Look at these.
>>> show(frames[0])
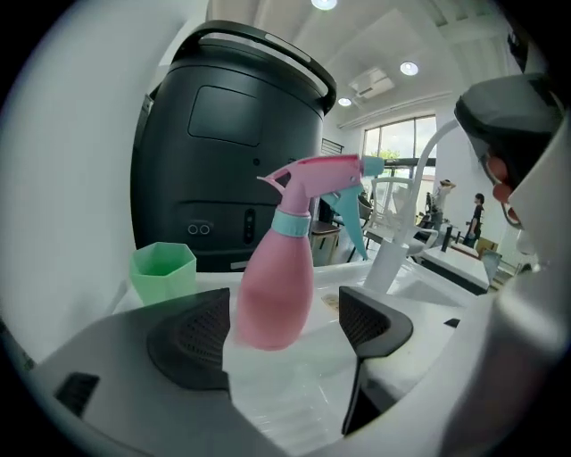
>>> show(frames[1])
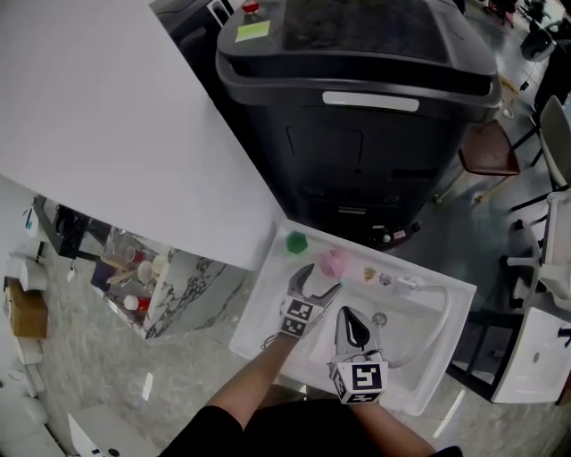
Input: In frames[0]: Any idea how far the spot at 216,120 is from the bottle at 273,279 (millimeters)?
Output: 320
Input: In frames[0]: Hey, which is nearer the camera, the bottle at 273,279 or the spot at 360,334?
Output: spot at 360,334
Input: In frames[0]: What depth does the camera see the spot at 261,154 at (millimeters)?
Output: 294
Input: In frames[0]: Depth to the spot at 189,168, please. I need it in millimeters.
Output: 226
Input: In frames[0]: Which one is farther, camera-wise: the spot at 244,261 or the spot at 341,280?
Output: spot at 244,261
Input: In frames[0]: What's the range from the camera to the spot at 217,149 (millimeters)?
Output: 240
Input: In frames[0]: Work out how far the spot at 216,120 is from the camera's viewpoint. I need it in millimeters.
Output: 219
